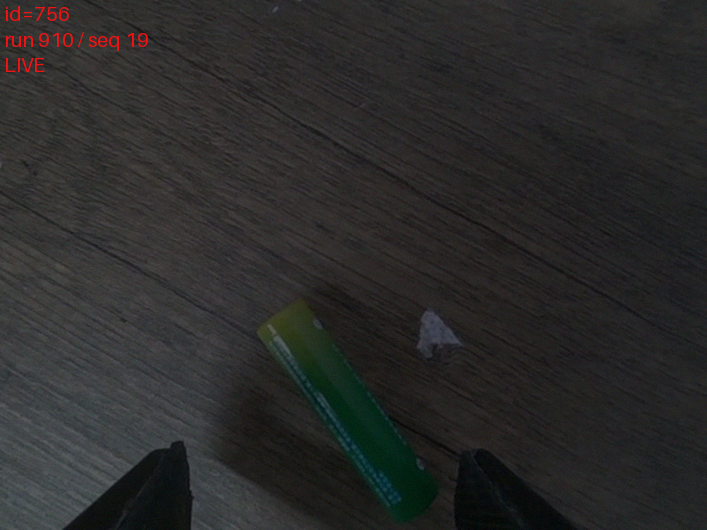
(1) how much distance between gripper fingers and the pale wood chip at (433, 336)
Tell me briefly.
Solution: Estimated at 0.031 m.
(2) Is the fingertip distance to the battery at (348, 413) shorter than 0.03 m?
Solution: Yes.
